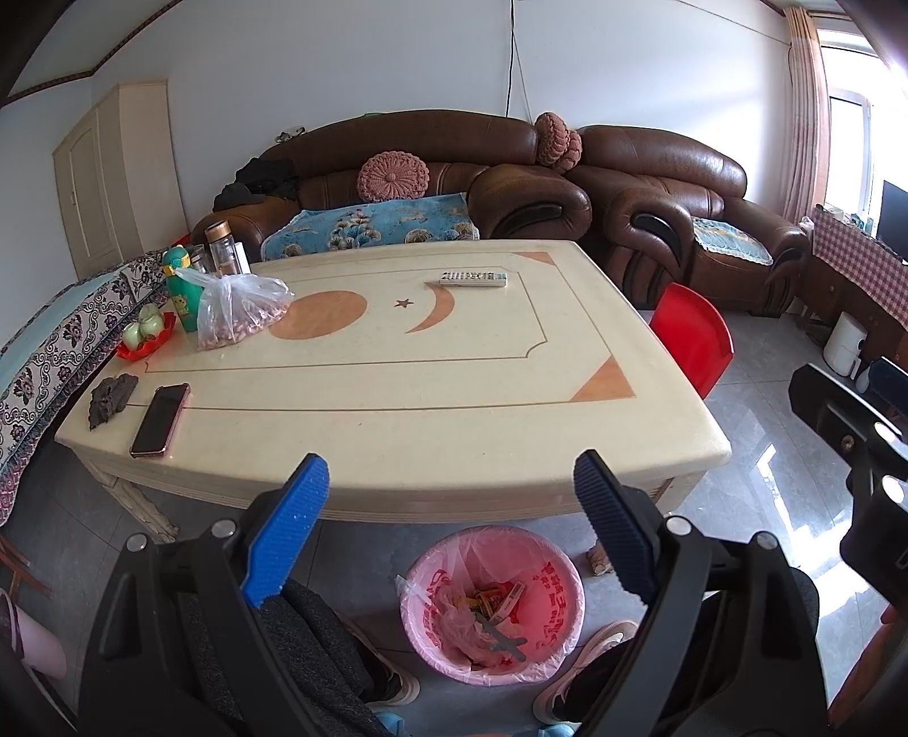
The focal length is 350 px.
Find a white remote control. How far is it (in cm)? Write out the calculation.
Location: (473, 278)
Opposite edges: (438, 279), (507, 279)
Size in the image = 507 - 438 = 69 px
Physical size ≈ 14.6 cm
Distance = focal length * physical size / size in the image = 350 * 14.6 / 69 = 74.1 cm
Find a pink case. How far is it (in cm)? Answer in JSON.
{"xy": [160, 418], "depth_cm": 41.3}
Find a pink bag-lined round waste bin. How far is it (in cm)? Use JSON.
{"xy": [492, 604], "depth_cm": 56.4}
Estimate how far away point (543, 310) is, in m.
0.642
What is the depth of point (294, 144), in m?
1.630
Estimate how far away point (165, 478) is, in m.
0.374
